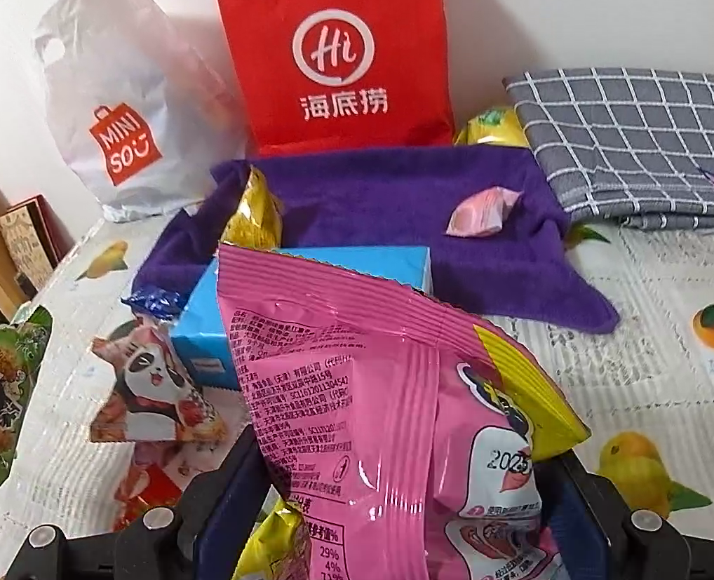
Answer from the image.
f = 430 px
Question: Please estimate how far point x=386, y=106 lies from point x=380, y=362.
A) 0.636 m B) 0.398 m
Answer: B

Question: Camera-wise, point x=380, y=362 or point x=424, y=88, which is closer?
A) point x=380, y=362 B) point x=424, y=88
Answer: A

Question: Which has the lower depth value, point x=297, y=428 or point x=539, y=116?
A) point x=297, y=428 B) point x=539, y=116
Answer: A

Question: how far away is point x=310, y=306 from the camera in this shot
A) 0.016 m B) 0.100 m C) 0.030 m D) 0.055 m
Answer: B

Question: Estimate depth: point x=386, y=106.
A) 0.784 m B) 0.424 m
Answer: B

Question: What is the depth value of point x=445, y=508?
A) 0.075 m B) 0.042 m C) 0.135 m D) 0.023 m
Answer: A

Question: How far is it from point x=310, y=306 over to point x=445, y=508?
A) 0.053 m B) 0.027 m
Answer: A

